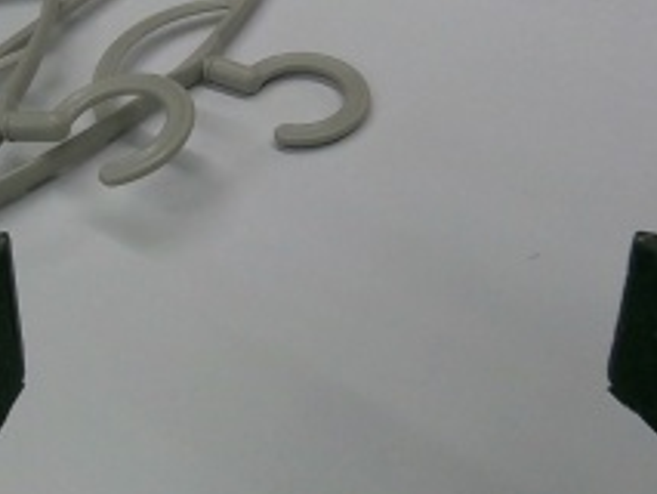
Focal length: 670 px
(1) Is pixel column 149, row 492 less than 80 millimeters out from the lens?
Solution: No
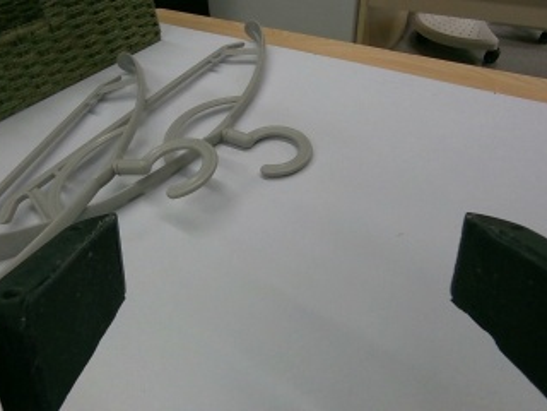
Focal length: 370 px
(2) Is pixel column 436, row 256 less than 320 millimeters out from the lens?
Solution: Yes
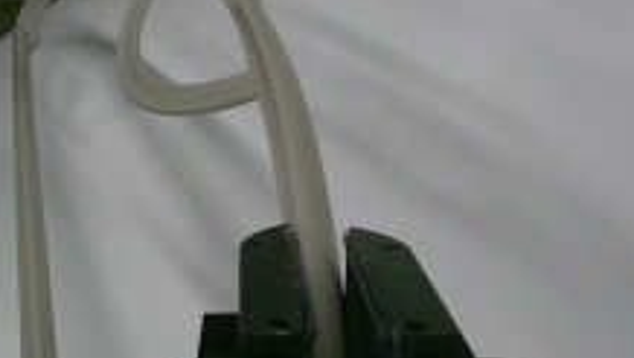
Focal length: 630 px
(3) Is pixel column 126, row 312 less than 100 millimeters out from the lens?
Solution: No
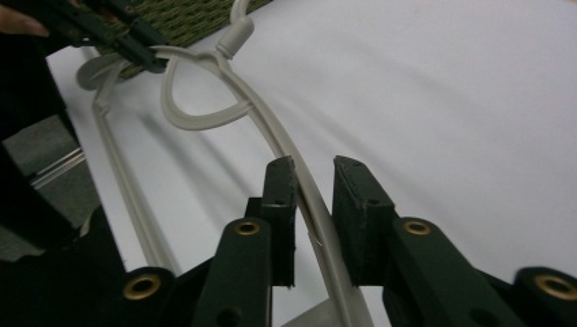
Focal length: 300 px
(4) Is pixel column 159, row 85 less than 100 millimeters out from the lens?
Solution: No
